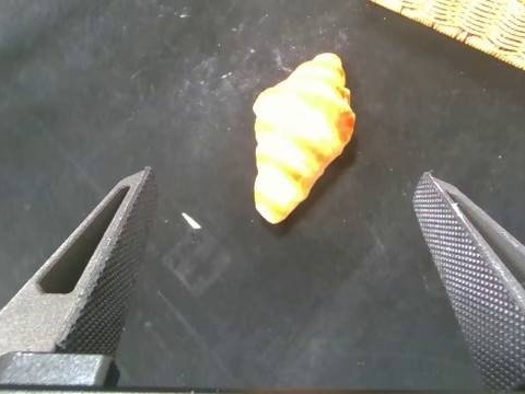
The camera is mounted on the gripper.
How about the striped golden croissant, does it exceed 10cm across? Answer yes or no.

No.

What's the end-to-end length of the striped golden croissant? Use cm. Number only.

11.4

